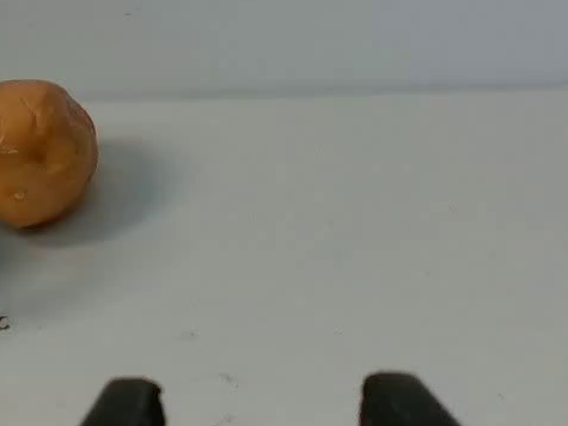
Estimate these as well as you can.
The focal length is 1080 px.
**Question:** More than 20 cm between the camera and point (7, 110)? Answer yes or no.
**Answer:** yes

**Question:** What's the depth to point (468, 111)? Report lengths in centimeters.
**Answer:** 59.8 cm

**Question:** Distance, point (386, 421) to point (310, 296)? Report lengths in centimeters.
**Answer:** 35.4 cm

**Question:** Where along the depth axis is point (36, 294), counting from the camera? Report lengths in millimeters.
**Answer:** 466 mm

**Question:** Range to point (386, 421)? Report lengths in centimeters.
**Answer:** 10.4 cm

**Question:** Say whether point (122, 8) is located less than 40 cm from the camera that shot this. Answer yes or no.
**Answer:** no

